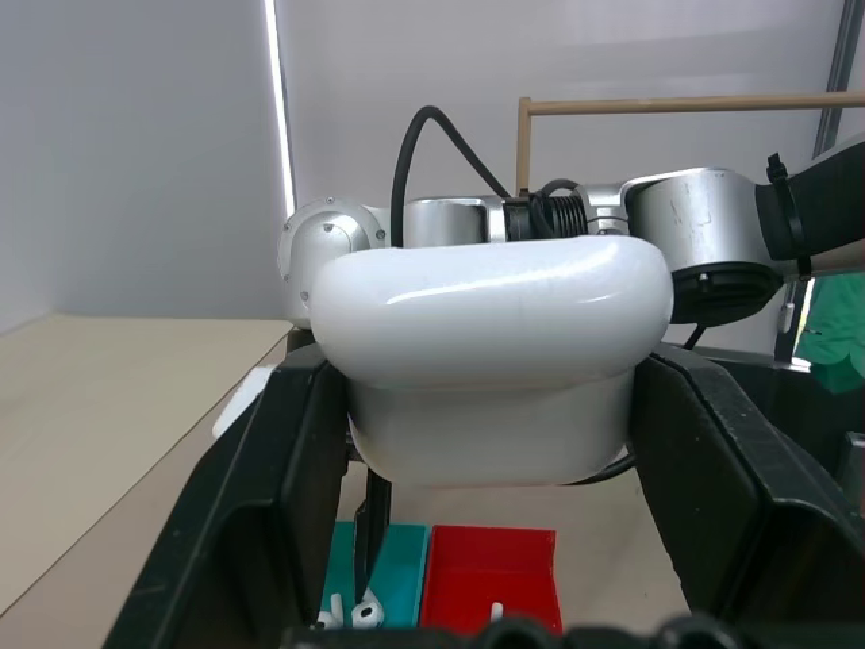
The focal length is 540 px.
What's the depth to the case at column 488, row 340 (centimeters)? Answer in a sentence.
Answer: Along the camera's viewing axis, the case at column 488, row 340 is 7.5 centimeters out.
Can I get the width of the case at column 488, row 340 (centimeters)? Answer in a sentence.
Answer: To grasp the case at column 488, row 340, the gripper must open about 4.5 centimeters.
